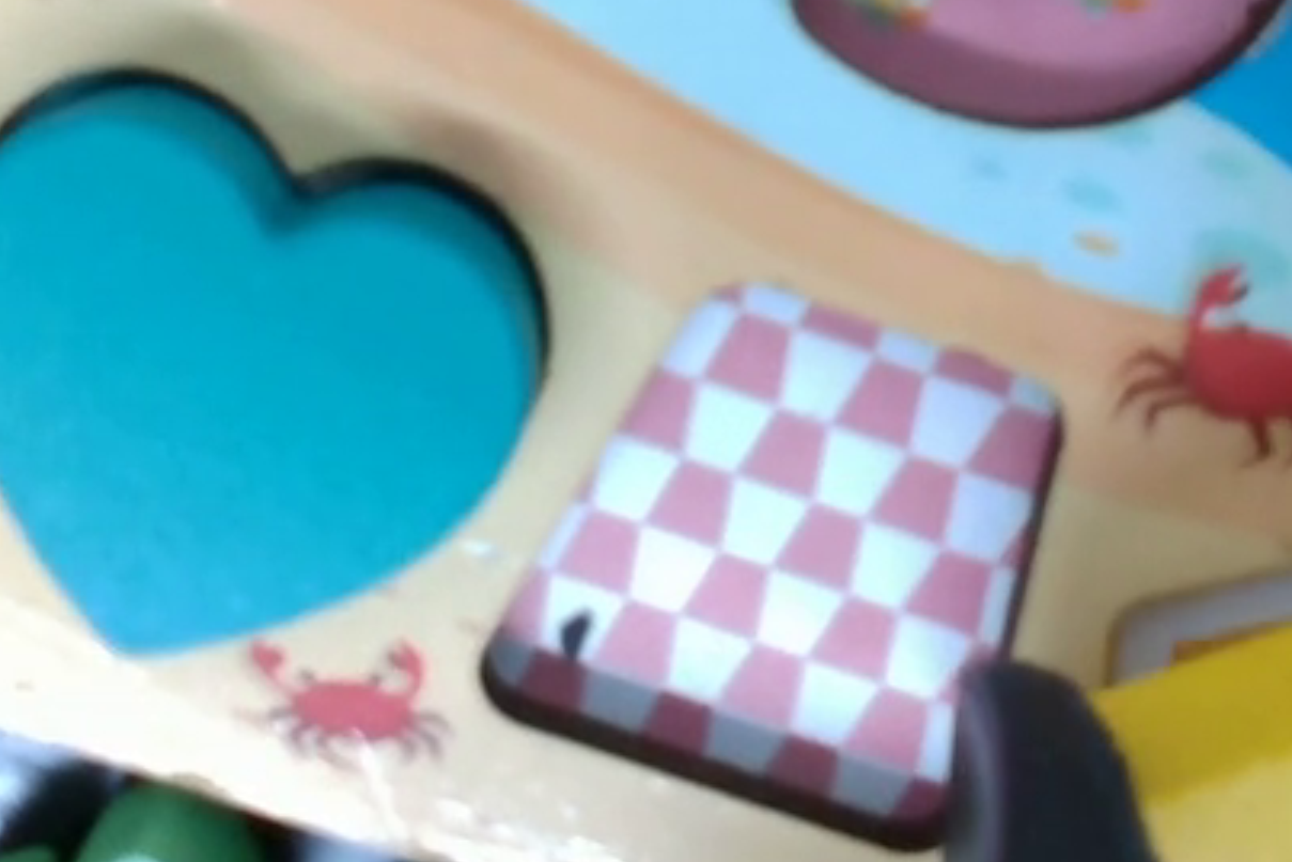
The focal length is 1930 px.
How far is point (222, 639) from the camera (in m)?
0.107
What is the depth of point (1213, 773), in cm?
9.7
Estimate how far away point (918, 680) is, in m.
0.113
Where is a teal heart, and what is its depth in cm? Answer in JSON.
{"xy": [245, 386], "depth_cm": 10.1}
